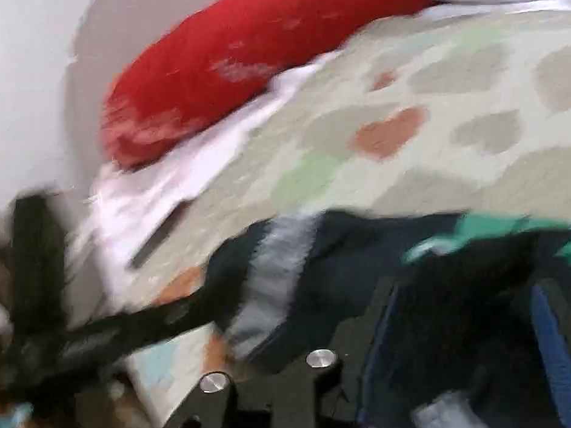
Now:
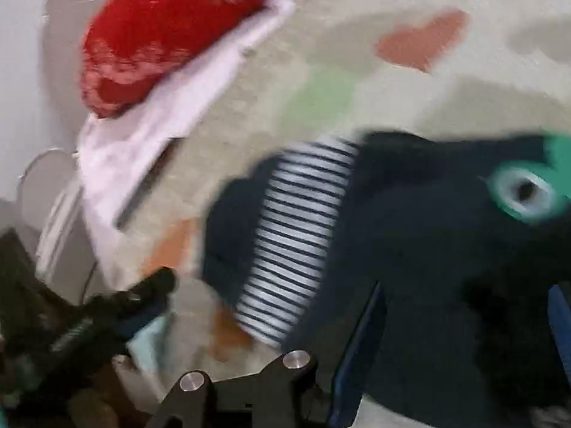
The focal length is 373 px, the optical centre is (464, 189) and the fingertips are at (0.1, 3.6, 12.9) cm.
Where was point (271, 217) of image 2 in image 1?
[256, 268]
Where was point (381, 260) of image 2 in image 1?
[340, 306]
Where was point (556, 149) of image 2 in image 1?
[465, 224]
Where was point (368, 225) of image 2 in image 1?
[325, 280]
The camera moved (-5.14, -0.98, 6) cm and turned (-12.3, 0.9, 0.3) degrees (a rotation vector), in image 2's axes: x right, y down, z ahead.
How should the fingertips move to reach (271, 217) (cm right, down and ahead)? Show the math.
Same point in image 1: (256, 268)
Lens distortion: too large to triangulate
Estimated depth: about 20.0 cm
Right of the camera: about -11.5 cm
Down from the camera: about 1.6 cm
From the fingertips = (right, down, depth) - fingertips = (-11.5, 1.6, 20.0) - (0.1, 3.6, 12.9) = (-11.6, -2.0, 7.1) cm
Between the fingers? no
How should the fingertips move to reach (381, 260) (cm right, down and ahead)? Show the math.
Same point in image 1: (340, 306)
Lens distortion: too large to triangulate
Estimated depth: about 18.1 cm
Right of the camera: about -4.2 cm
Down from the camera: about 3.5 cm
From the fingertips = (right, down, depth) - fingertips = (-4.2, 3.5, 18.1) - (0.1, 3.6, 12.9) = (-4.3, -0.1, 5.2) cm
Between the fingers? no
